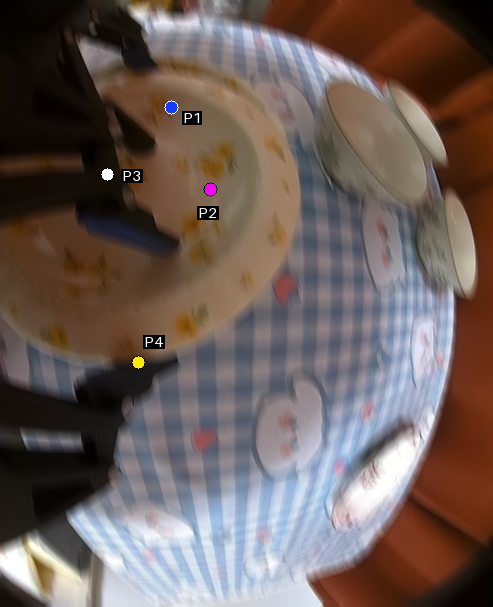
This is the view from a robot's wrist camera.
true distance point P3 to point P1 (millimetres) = 116
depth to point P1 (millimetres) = 123
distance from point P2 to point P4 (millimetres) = 109
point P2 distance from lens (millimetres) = 136
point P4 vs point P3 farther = point P4
